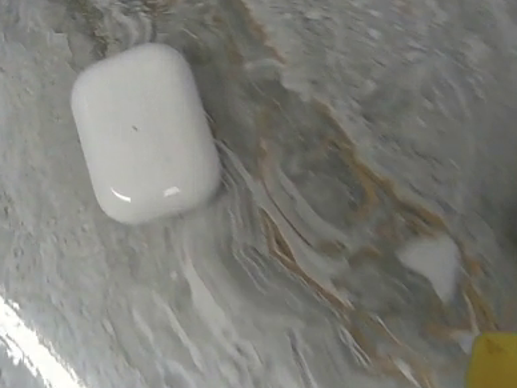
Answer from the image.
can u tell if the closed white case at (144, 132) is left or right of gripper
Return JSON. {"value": "left"}
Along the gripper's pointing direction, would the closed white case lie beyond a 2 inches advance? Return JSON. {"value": true}
